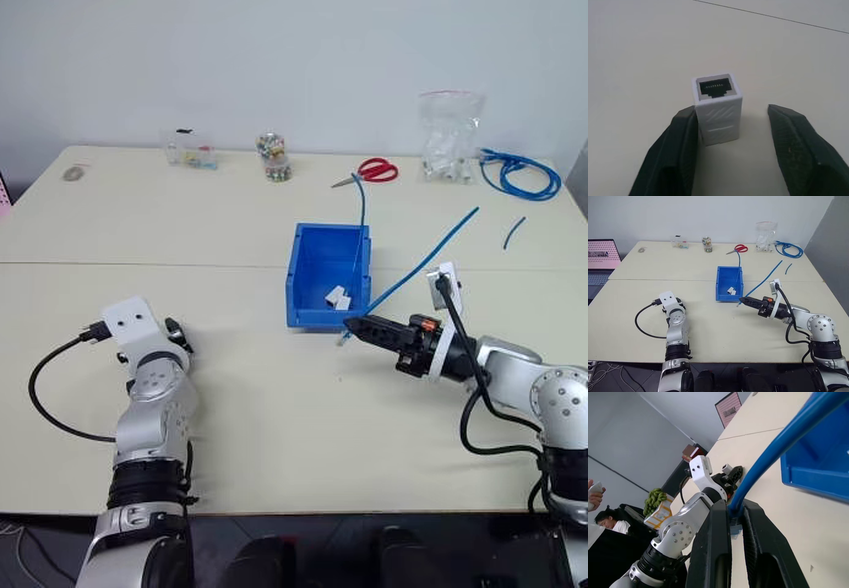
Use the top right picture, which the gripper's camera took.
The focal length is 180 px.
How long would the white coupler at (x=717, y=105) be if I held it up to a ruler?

0.035 metres or so.

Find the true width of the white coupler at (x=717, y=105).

Looks like 0.020 metres.

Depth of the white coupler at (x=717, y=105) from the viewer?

I'd say 0.078 metres.

